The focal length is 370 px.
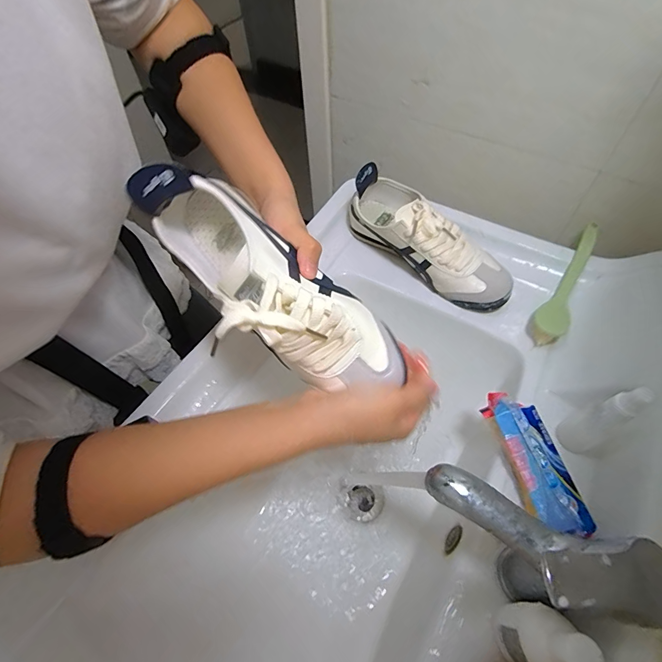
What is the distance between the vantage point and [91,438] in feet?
0.855

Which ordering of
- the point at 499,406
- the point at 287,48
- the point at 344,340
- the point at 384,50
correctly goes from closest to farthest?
the point at 344,340 < the point at 499,406 < the point at 384,50 < the point at 287,48

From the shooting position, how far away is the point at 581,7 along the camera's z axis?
407 mm

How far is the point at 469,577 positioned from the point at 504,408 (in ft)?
0.536

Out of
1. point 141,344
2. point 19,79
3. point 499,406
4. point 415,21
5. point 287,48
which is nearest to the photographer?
point 19,79

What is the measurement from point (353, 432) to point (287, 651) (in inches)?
11.07

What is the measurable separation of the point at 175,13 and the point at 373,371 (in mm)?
372

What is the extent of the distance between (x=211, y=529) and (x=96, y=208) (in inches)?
14.95

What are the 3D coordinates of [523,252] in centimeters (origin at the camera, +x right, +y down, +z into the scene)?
(27.3, -11.2, 53.2)

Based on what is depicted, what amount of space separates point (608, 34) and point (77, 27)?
1.684 feet

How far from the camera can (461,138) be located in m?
0.583

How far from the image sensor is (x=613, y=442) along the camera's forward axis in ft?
1.238

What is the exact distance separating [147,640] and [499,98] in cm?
74.7

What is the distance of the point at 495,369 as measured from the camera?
0.491 meters

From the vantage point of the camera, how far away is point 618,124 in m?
0.460

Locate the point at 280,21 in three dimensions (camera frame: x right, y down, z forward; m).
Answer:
(-0.081, -0.496, 0.598)

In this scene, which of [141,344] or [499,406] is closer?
[499,406]

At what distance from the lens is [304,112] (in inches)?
27.59

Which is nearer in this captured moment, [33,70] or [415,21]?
[33,70]

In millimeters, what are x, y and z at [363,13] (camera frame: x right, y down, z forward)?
(47, -451, 530)

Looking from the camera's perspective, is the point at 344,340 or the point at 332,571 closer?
the point at 344,340

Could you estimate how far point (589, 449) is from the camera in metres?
0.395

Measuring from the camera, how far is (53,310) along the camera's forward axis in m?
0.277
